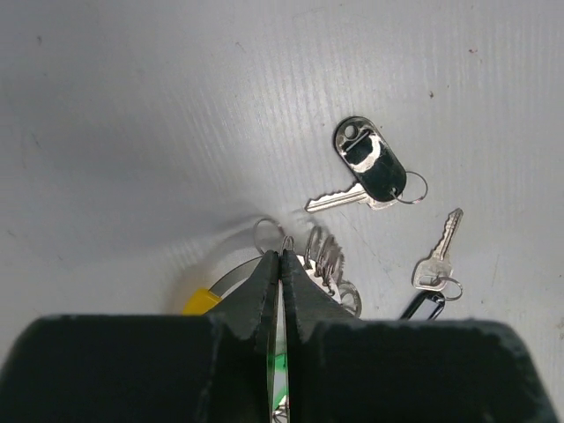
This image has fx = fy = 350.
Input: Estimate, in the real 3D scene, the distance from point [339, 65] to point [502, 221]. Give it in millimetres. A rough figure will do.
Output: around 140 mm
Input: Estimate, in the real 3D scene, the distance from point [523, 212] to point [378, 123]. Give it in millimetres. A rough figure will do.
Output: around 116 mm
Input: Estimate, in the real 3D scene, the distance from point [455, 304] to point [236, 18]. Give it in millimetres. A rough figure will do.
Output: around 209 mm
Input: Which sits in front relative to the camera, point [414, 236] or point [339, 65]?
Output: point [339, 65]
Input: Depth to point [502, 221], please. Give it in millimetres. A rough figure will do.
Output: around 208 mm
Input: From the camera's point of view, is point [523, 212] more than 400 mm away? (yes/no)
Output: no
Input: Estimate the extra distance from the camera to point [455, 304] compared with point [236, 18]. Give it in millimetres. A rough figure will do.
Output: around 84 mm
